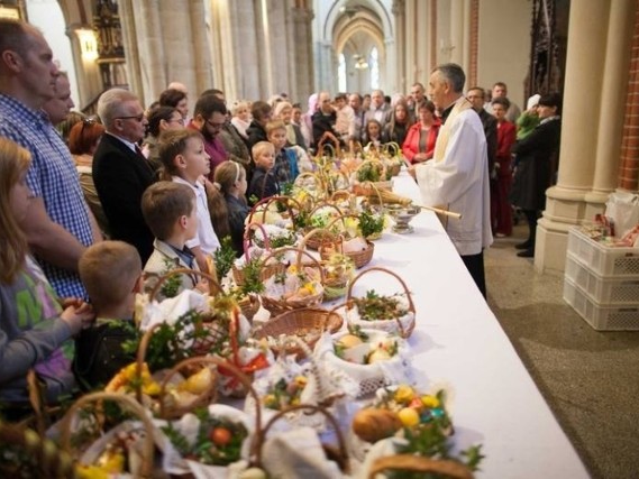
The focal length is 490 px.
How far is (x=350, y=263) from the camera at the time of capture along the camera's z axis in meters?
2.54

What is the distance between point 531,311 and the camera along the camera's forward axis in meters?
4.44

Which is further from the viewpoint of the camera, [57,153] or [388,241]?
[388,241]

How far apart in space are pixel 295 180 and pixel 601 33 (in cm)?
317

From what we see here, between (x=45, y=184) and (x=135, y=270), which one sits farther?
(x=45, y=184)

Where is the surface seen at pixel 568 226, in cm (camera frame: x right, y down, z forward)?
(256, -14, 500)

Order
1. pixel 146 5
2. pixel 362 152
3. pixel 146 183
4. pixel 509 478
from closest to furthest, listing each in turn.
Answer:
pixel 509 478 < pixel 146 183 < pixel 362 152 < pixel 146 5

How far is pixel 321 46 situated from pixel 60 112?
107 ft

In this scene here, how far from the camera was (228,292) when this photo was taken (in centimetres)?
217

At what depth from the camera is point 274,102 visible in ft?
26.8

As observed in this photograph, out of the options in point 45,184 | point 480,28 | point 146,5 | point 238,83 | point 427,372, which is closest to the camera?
point 427,372

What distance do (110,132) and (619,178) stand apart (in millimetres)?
4359

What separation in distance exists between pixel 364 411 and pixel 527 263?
198 inches

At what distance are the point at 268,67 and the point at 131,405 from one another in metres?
15.2

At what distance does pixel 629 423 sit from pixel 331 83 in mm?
35708

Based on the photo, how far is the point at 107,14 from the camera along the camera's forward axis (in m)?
16.3

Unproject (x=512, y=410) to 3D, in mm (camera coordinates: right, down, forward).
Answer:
(608, 537, 1535)

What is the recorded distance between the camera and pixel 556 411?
117 inches

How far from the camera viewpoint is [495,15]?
956 cm

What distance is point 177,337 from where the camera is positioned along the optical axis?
4.89 ft

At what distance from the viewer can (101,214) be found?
10.9ft

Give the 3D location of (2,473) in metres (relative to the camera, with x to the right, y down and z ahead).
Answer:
(-0.72, 0.53, 1.12)

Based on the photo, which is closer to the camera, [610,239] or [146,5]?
[610,239]
